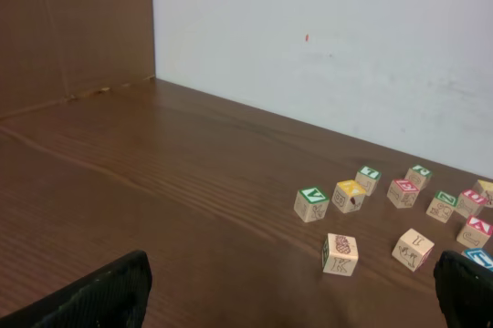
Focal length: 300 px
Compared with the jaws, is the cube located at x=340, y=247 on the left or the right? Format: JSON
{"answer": "right"}

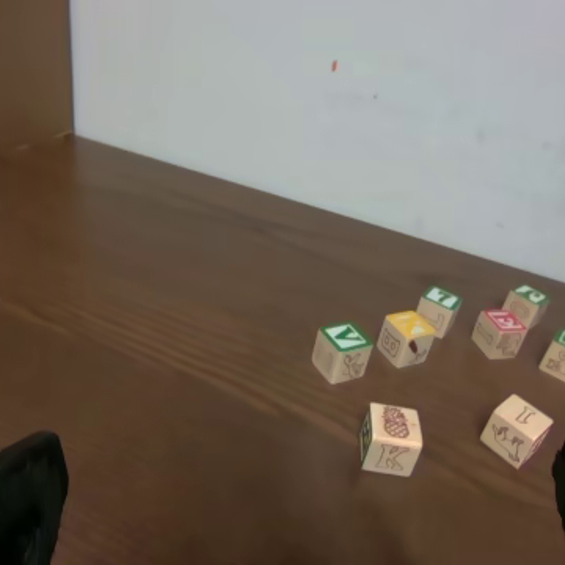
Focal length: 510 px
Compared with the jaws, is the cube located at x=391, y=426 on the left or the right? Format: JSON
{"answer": "right"}

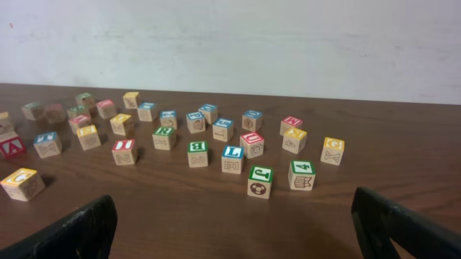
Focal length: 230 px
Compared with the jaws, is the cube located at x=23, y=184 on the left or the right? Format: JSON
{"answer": "left"}

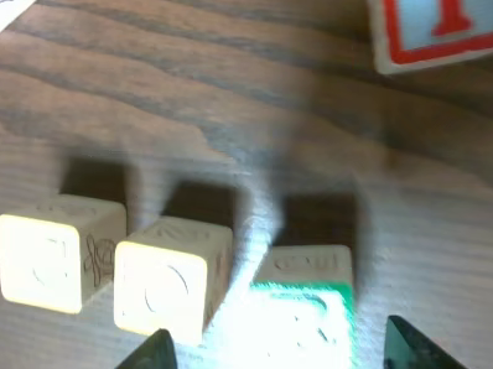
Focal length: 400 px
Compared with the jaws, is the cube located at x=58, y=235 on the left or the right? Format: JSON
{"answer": "left"}

